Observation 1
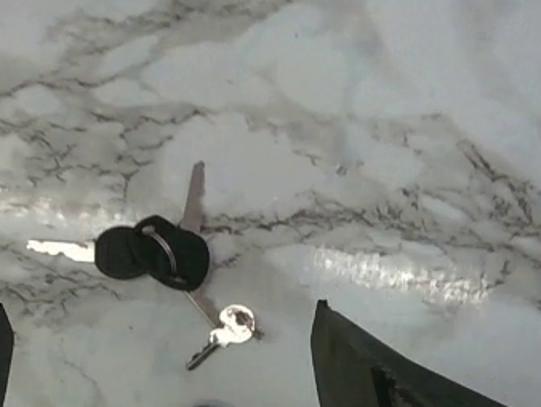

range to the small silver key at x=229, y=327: 256 mm
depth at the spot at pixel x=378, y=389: 100 mm
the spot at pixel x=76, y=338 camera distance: 255 mm
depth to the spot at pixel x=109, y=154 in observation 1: 266 mm
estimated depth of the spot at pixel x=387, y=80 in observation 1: 271 mm
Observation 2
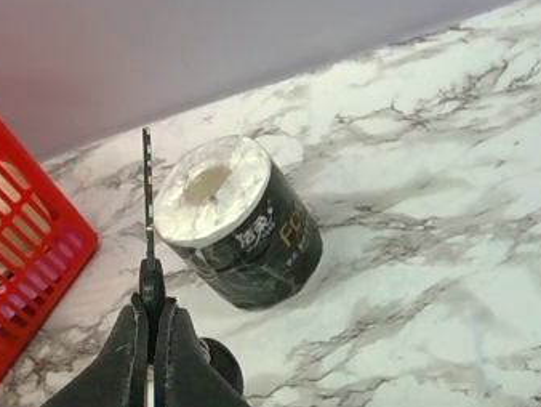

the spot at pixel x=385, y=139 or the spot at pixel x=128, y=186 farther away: the spot at pixel x=128, y=186
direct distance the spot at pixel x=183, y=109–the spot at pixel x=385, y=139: 285 mm
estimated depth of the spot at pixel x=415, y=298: 454 mm
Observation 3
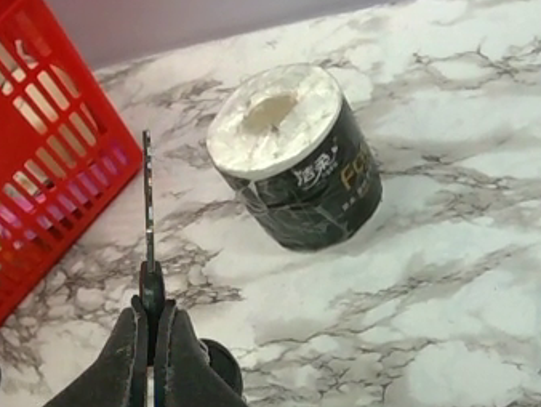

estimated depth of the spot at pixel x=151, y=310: 138 mm
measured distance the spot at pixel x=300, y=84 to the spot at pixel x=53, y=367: 325 mm
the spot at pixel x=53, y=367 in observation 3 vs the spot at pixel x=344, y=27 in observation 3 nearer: the spot at pixel x=53, y=367 in observation 3
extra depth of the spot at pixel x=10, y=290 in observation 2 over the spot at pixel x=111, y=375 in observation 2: 486 mm
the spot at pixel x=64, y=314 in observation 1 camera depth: 256 mm
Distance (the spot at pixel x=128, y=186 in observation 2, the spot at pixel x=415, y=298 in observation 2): 380 mm
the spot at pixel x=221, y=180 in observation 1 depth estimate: 265 mm
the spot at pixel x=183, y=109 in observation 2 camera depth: 757 mm
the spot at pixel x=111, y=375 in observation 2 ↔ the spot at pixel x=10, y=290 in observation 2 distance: 540 mm
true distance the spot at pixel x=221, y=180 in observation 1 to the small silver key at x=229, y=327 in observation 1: 61 mm
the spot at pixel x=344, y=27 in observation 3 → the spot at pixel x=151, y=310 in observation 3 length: 554 mm
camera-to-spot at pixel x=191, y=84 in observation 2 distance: 725 mm
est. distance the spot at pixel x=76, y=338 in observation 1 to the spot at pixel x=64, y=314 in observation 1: 11 mm
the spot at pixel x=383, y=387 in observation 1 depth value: 98 mm
